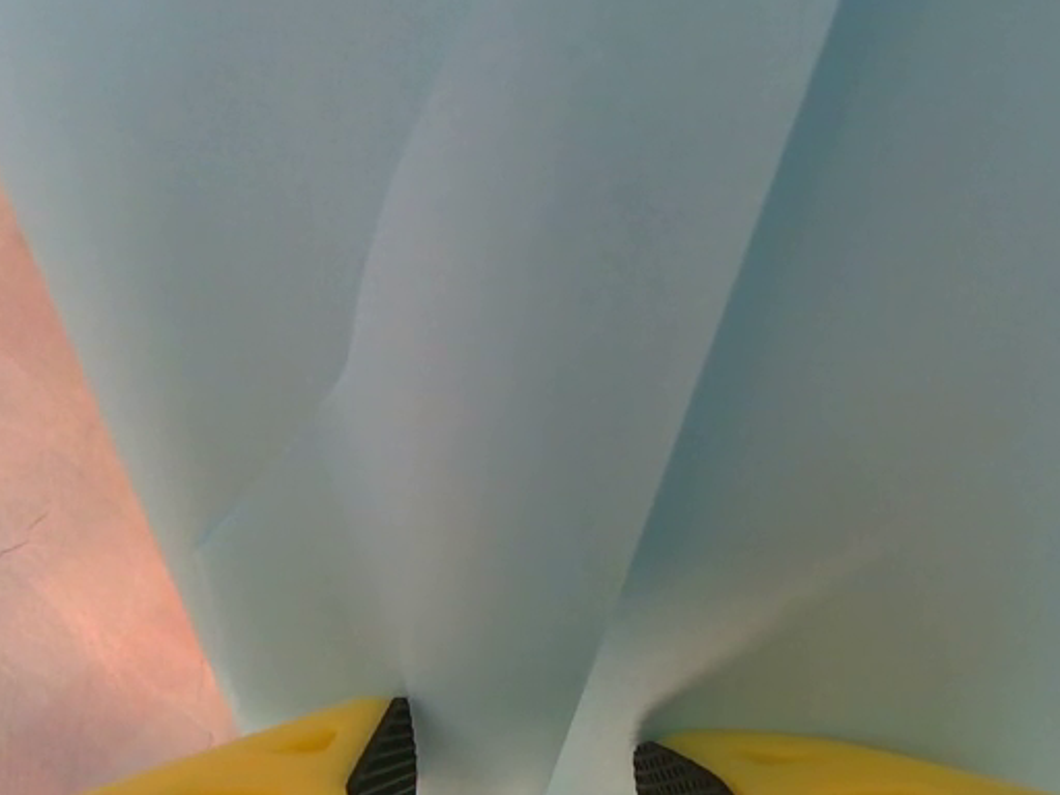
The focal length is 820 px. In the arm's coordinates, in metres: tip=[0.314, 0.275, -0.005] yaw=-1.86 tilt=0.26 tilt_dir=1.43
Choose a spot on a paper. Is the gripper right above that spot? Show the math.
Paper: pixel (568, 344)
Spot straight below the gripper: (549, 736)
Error right in the picture ~ 0.003 m
Error up in the picture ~ 0.050 m
Picture right, in the arm's axes = (cos(yaw), sin(yaw)) = (cos(-1.86), sin(-1.86)) = (-0.285, -0.958)
Picture up, in the arm's axes = (-sin(yaw), cos(yaw)) = (0.958, -0.285)
Move = error right * picture right + error up * picture up = 0.003 * (-0.285, -0.958) + 0.050 * (0.958, -0.285) = (0.047, -0.017) m
New position = tip + move = (0.314, 0.275) + (0.047, -0.017) = (0.361, 0.258) m
Length of the move = sqrt(0.047**2 + (-0.017)**2) = 0.050 m
Lined up (within 0.02 m)? 0.050 >= 0.02, so no
